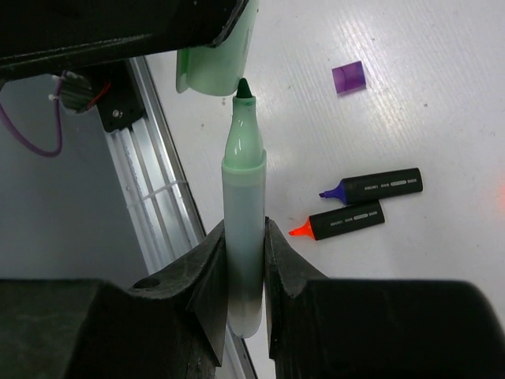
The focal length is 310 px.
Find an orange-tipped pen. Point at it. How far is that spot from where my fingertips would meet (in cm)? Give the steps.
Where the fingertips would meet: pixel (247, 226), depth ≈ 14.9 cm
Orange-tipped pen: pixel (343, 221), depth ≈ 31.7 cm
Ahead = object depth - fingertip depth = 31.7 - 14.9 = 16.8 cm
Right of the fingertips ≈ 9.2 cm
Down from the fingertips ≈ 1.6 cm
Straight-line distance = √(ahead² + right² + down²) = √(16.8² + 9.2² + 1.6²) = 19.2 cm
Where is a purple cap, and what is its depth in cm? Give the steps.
Position in the image: (348, 77)
Opposite edges: (334, 83), (363, 74)
Apparent size = √((363 - 334)² + (83 - 74)²) = 30 px
Physical size ≈ 3.0 cm
Depth = focal length · physical size / apparent size = 310 · 3.0 / 30 = 31.0 cm
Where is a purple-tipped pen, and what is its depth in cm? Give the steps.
Position in the image: (375, 186)
Opposite edges: (320, 195), (421, 180)
Apparent size = √((421 - 320)² + (195 - 180)²) = 102 px
Physical size ≈ 9.8 cm
Depth = focal length · physical size / apparent size = 310 · 9.8 / 102 = 29.8 cm
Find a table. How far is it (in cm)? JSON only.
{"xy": [442, 95], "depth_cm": 29.7}
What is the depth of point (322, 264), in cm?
33.8
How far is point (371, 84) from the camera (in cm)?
32.0
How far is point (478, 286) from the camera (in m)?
0.29
